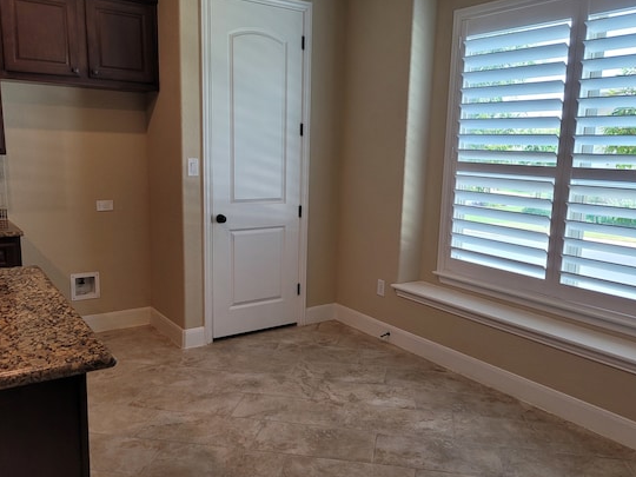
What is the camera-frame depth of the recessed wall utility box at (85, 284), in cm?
417.2
